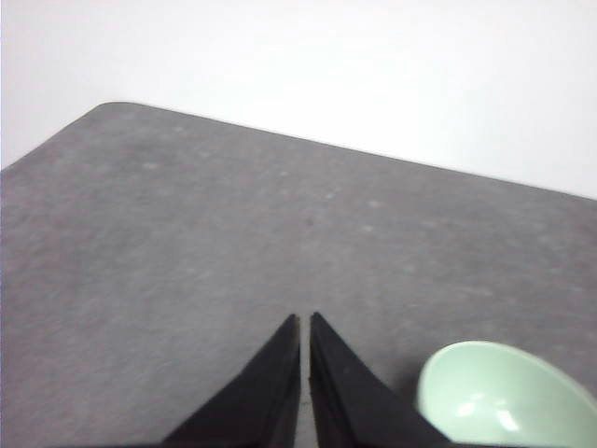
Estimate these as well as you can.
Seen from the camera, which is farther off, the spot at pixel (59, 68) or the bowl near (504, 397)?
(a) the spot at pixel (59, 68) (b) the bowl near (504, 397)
a
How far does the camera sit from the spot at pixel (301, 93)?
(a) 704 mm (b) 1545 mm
a
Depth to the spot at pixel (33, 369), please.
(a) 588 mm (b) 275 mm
b
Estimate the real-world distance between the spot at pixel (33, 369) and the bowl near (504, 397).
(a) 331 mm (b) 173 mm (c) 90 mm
a
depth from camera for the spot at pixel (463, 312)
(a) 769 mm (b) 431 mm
b
